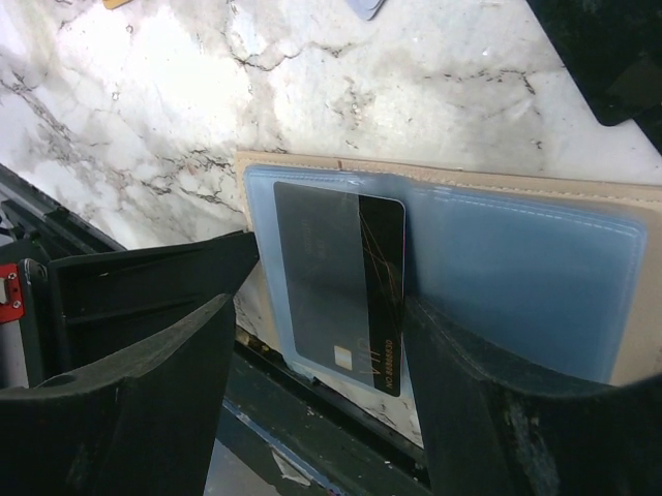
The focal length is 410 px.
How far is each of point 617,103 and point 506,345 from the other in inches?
2.93

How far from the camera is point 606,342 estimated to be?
110 mm

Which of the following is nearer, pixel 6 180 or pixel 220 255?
pixel 220 255

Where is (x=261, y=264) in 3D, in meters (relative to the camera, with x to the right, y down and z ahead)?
(-0.036, 0.007, 0.201)

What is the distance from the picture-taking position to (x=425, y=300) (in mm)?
134

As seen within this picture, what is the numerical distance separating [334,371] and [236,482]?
254 millimetres

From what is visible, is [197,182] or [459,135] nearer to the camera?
[459,135]

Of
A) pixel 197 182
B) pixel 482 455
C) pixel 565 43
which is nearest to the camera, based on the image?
pixel 482 455

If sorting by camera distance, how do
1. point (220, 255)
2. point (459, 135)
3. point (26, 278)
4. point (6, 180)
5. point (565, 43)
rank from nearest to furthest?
point (565, 43) < point (459, 135) < point (26, 278) < point (220, 255) < point (6, 180)

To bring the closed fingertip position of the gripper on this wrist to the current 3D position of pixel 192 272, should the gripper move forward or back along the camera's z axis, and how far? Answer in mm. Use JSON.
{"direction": "forward", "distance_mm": 23}

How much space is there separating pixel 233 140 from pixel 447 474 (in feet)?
0.48

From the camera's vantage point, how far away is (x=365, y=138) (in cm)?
13.5

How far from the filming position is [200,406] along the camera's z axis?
0.356 ft

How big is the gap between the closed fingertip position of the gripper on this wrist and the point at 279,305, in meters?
0.04

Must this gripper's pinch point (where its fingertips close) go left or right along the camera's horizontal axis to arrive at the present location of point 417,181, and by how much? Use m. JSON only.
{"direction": "right", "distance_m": 0.033}

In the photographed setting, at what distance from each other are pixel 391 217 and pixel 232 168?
0.09 m

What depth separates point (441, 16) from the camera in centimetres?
10.6

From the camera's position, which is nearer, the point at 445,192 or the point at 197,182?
the point at 445,192

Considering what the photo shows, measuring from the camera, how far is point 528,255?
0.11 metres

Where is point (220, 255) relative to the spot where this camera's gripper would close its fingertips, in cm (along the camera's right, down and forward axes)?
(-4.3, -1.7, 2.8)

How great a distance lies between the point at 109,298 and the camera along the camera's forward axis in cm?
15.9

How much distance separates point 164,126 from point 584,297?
0.19 meters

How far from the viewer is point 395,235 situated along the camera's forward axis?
0.433ft

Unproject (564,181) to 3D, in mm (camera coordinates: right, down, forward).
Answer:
(60, -18, 105)

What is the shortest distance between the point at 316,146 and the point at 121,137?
0.15 meters

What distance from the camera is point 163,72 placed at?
18.5 centimetres

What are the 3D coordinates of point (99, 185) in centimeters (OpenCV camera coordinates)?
(-16.2, -4.5, 27.8)
